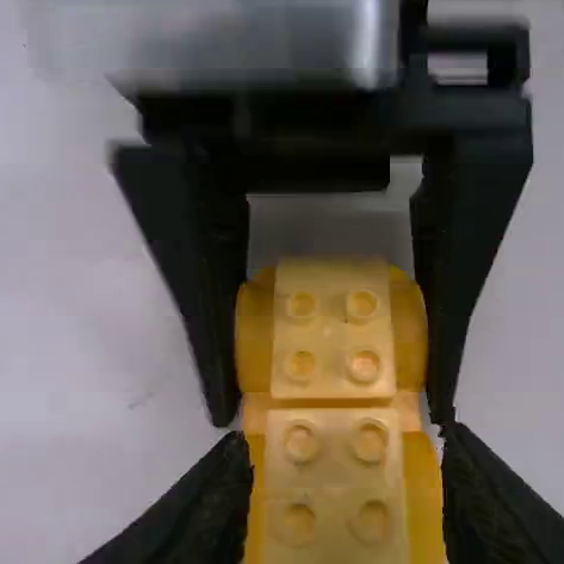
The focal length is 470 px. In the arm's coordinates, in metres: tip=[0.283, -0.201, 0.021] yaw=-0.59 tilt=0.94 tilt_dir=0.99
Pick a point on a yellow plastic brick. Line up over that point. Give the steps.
Yellow plastic brick: pixel (334, 332)
Where the gripper would land: (346, 456)
Error right in the image ≈ -0.004 m
Error up in the image ≈ 0.032 m
Image right, in the arm's axes = (cos(yaw), sin(yaw)) = (cos(-0.59), sin(-0.59)) = (0.831, -0.556)
Image up, in the arm's axes = (-sin(yaw), cos(yaw)) = (0.556, 0.831)
Move = error right × image right + error up × image up = -0.004 × (0.831, -0.556) + 0.032 × (0.556, 0.831) = (0.014, 0.029) m
Goal = tip + move = (0.283, -0.201) + (0.014, 0.029) = (0.297, -0.172) m
Distance to move = √(0.014² + 0.029²) = 0.032 m
Lined up already (within 0.02 m)? 0.032 ≥ 0.02, so no
